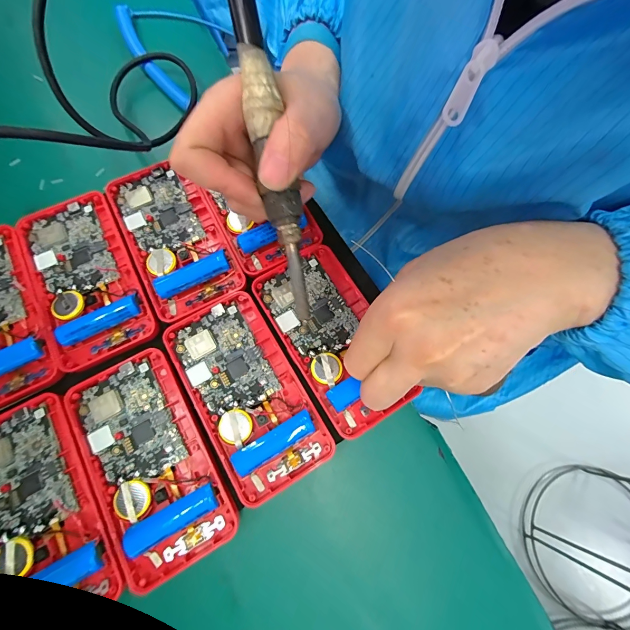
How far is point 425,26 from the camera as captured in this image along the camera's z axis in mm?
160

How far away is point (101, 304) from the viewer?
21.9 cm

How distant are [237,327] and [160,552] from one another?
0.133m

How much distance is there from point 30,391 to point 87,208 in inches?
5.18

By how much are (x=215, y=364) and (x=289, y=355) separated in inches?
1.87

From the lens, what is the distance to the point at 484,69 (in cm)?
13.5

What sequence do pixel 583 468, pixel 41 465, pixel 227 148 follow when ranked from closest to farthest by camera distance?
pixel 227 148 < pixel 41 465 < pixel 583 468

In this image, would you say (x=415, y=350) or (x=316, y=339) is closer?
(x=415, y=350)

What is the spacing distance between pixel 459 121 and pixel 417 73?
3.6cm

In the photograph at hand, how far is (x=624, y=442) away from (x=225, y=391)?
64.55 inches

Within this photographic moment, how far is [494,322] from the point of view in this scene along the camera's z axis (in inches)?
5.63

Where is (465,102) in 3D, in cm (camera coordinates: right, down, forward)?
(6.7, -9.5, 14.9)

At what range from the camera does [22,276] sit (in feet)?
0.730

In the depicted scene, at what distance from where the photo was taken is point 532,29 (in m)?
0.119

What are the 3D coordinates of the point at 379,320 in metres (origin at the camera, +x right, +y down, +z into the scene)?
(0.029, 0.002, 0.150)

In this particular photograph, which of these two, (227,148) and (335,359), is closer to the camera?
(227,148)

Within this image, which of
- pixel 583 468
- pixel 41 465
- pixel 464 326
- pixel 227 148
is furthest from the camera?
pixel 583 468

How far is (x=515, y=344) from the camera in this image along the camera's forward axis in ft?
0.482

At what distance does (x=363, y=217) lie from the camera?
1.102 ft

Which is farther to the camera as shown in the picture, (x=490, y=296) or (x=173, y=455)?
(x=173, y=455)

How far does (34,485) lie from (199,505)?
9.6cm

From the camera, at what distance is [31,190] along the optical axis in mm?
264

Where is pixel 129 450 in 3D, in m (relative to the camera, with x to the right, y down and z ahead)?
(-0.109, 0.080, 0.195)
